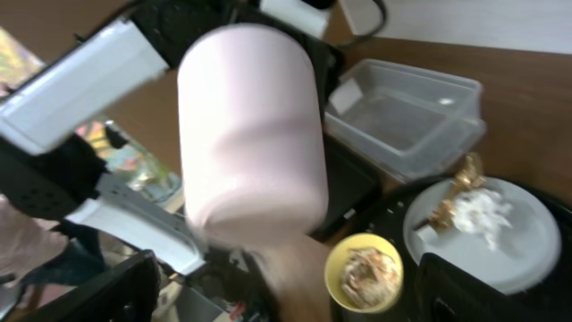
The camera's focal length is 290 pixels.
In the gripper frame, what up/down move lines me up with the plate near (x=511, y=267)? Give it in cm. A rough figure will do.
down by 22 cm
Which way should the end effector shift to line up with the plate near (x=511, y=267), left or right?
right
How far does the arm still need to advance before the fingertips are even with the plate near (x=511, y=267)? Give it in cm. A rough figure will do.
approximately 22 cm
